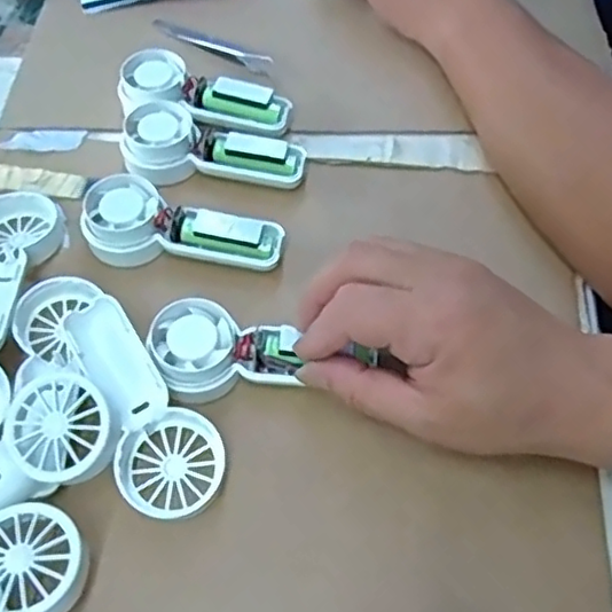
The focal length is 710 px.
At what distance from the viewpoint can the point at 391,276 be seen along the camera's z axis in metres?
0.30

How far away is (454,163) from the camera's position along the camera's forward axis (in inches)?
17.28

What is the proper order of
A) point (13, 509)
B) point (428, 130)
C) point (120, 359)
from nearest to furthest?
1. point (13, 509)
2. point (120, 359)
3. point (428, 130)

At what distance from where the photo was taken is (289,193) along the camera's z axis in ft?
1.40

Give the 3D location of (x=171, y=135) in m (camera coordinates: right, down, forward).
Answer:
(-0.080, -0.101, 0.415)

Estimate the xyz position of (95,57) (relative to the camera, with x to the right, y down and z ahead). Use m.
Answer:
(-0.150, -0.177, 0.497)

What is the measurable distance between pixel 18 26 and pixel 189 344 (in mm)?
332

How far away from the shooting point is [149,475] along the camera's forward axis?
32.3cm

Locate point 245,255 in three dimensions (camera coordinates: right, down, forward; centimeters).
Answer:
(-3.2, -2.7, 37.8)

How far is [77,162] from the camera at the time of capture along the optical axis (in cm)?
43.5

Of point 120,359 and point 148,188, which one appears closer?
point 120,359

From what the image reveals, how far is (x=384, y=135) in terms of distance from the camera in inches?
17.85

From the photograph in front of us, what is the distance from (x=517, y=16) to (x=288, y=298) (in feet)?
0.76

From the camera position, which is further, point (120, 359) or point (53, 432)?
point (120, 359)

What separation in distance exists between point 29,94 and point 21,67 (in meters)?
0.03

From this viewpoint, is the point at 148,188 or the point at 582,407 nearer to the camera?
the point at 582,407

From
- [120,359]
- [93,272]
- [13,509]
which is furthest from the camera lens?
[93,272]

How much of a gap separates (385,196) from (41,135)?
0.728ft

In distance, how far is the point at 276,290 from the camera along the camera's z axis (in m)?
0.39

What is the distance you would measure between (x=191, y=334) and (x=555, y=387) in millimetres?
164

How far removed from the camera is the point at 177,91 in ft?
1.43

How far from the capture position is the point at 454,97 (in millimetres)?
458

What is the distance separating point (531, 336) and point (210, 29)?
0.34 meters
